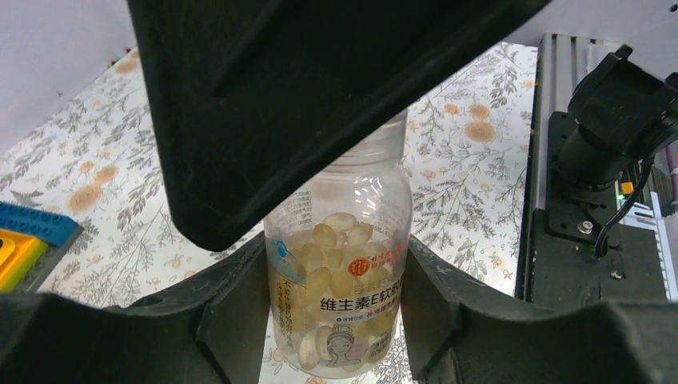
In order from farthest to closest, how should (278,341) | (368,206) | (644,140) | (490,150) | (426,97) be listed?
(426,97) → (490,150) → (644,140) → (278,341) → (368,206)

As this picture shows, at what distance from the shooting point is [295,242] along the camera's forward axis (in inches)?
3.92

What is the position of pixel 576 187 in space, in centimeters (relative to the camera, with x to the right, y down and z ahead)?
(27.2, -0.9, 39.3)

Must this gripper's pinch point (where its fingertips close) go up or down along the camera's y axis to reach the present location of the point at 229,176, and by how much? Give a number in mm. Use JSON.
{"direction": "up", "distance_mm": 22}

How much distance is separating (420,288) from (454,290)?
0.022 metres

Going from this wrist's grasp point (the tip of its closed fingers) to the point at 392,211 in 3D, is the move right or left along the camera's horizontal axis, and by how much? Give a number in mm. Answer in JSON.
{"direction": "right", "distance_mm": 17}

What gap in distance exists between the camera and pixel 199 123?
6.1 cm

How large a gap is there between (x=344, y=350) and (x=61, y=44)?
700 millimetres

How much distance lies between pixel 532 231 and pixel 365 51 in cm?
38.9

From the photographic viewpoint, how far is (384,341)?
121 mm

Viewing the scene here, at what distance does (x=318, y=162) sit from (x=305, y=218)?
0.036 metres

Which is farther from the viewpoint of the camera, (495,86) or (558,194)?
(495,86)

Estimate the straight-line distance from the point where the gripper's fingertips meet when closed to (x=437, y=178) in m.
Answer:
0.308

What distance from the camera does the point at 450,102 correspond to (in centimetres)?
50.9

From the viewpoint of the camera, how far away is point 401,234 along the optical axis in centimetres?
10.4

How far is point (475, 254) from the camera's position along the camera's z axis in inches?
14.43

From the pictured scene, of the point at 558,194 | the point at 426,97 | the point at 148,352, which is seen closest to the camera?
the point at 148,352

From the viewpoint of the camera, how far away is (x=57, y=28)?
54.5 centimetres

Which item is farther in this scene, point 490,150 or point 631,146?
point 490,150

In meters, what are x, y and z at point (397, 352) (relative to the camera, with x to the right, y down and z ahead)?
(0.053, 0.144, 0.315)

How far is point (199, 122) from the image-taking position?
6.0cm

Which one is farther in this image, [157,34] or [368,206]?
[368,206]

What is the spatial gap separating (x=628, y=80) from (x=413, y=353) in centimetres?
33.0

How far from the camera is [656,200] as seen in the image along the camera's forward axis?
39.1 cm

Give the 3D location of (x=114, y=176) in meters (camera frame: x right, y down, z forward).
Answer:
(-0.305, -0.026, 0.460)

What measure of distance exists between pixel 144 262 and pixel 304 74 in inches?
15.77

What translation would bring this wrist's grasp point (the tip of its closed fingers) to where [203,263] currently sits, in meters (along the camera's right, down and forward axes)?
(-0.149, 0.056, 0.229)
